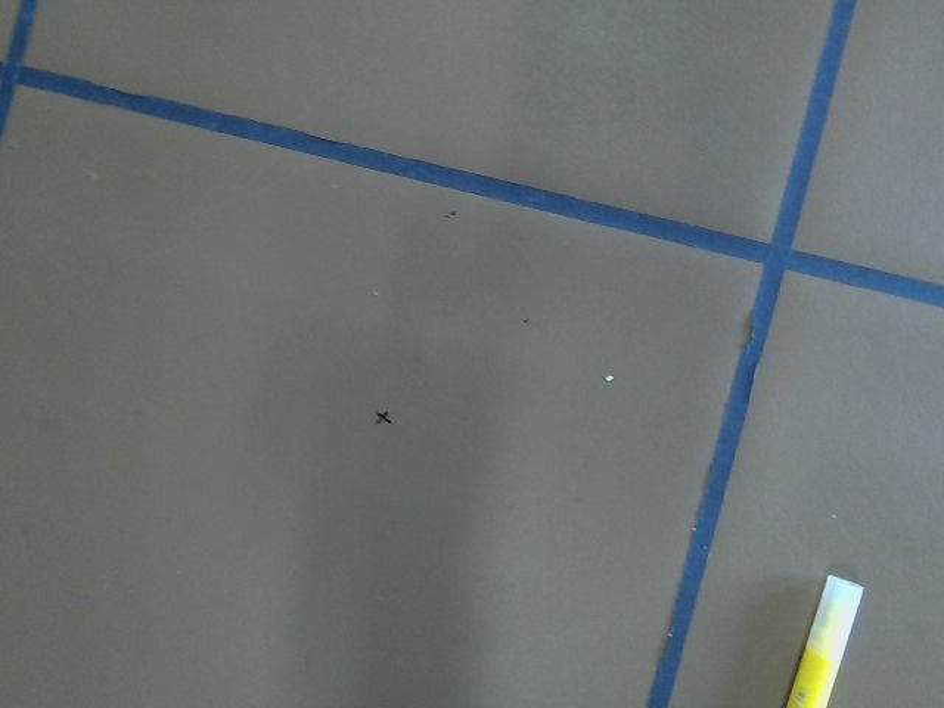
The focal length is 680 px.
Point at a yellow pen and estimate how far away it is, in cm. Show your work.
Pixel: (841, 598)
Edges: (807, 640), (842, 652)
Size in the image = sqrt((842 - 807)^2 + (652 - 640)^2) = 37 px
Actual size ≈ 1.7 cm
Distance from the camera = focal length * actual size / size in the image = 680 * 1.7 / 37 = 31.2 cm
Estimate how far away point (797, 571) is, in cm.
32.8
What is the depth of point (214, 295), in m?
0.345
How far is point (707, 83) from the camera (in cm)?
33.3
